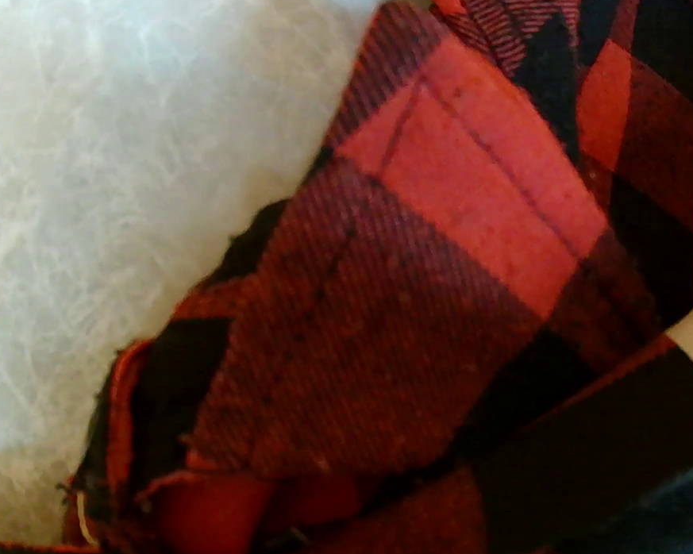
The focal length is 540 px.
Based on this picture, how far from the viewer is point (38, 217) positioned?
76 mm

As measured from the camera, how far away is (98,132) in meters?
0.079

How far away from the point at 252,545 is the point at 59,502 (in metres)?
0.036

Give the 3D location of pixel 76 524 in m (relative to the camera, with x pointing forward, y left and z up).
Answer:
(0.076, 0.048, -0.042)

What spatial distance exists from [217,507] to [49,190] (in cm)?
5.7

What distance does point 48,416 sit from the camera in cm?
7.6

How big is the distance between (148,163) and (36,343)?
0.035 meters

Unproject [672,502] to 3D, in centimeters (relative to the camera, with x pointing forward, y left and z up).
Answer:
(6.7, -5.3, -3.5)

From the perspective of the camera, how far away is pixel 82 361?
0.079 metres

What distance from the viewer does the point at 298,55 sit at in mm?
90

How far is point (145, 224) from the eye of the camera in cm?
8.2

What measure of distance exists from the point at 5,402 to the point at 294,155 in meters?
0.066

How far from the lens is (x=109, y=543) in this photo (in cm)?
7.0

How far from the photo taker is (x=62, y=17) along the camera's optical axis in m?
0.076

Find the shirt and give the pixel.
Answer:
[455,251]
